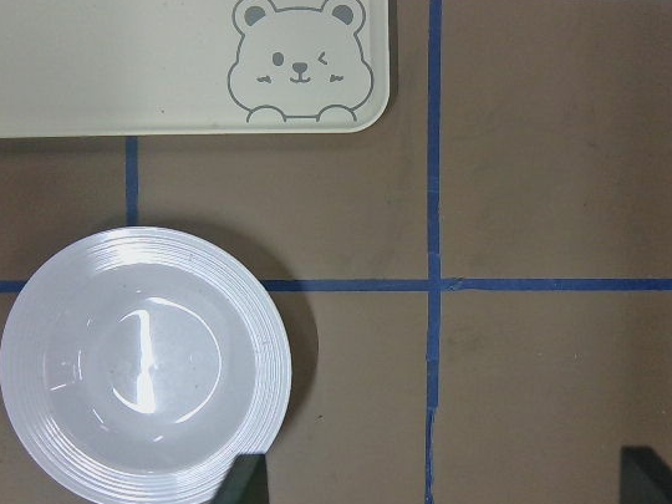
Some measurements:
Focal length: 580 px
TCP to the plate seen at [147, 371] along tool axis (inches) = 12
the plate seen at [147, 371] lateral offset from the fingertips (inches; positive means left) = 8
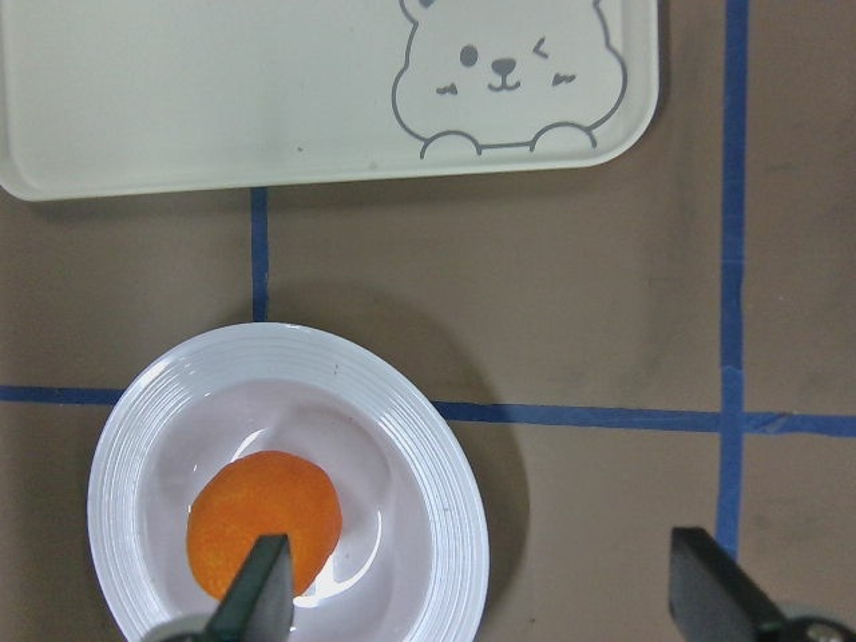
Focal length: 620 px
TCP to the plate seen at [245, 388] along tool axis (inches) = 7
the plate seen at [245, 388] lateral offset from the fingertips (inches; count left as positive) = 4
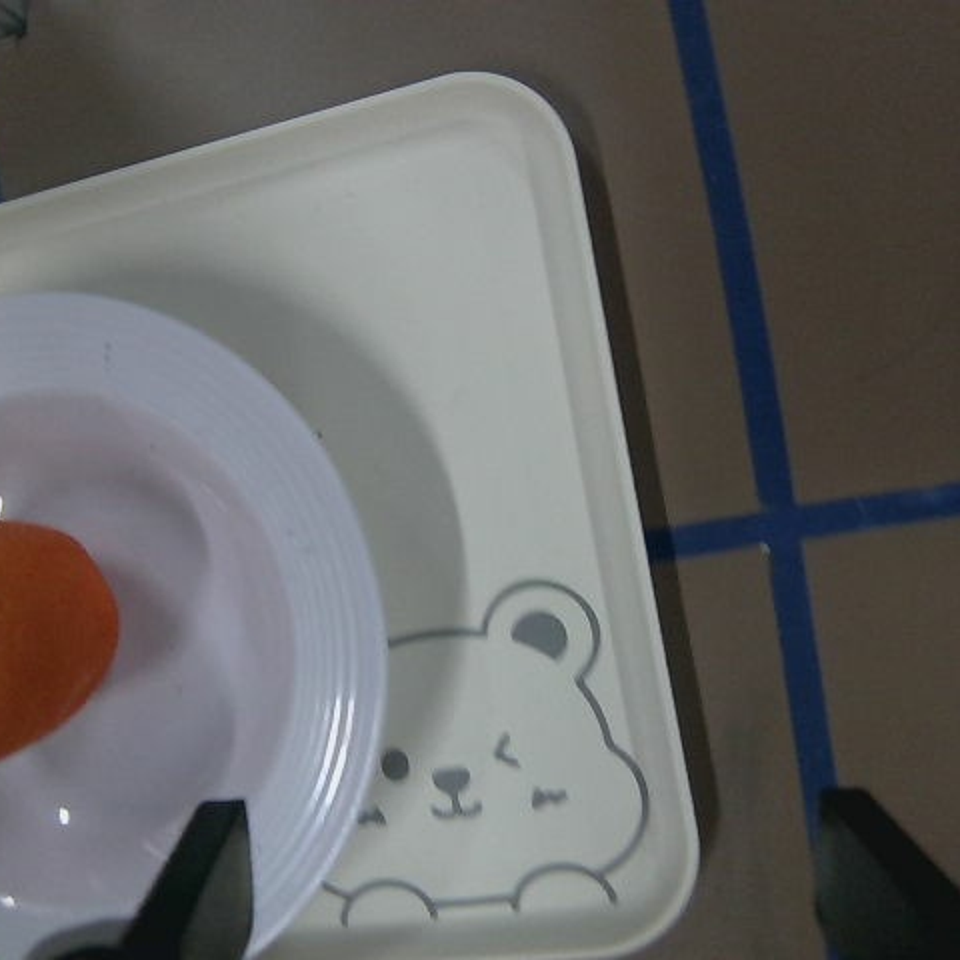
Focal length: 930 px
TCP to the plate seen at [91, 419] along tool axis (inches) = 5
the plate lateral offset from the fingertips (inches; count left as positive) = 5
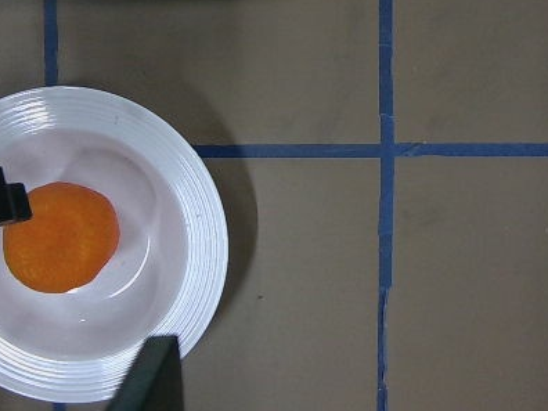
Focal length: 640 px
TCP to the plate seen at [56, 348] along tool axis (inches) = 11
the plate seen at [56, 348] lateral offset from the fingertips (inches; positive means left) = 8
